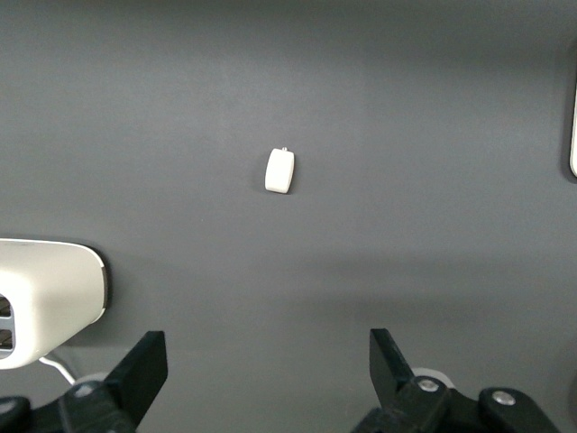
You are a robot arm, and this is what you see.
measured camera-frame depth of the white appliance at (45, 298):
0.429 m
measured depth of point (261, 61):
0.522 m
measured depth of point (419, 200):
0.543 m
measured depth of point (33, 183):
0.558 m
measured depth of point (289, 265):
0.564 m
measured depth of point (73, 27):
0.523 m
